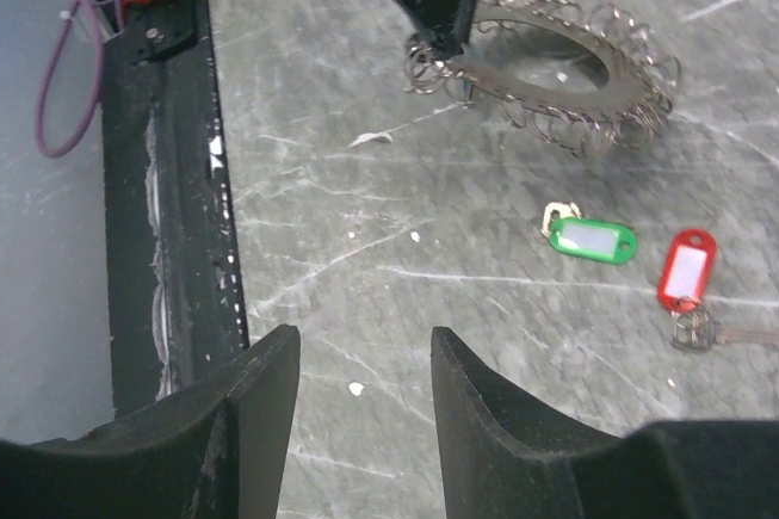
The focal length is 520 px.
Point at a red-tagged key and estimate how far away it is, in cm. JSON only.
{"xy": [693, 246], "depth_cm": 28.7}
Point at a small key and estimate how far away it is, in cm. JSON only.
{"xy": [700, 331], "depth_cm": 27.7}
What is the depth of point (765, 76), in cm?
30.0
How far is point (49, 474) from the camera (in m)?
0.04
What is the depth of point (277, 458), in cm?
11.9
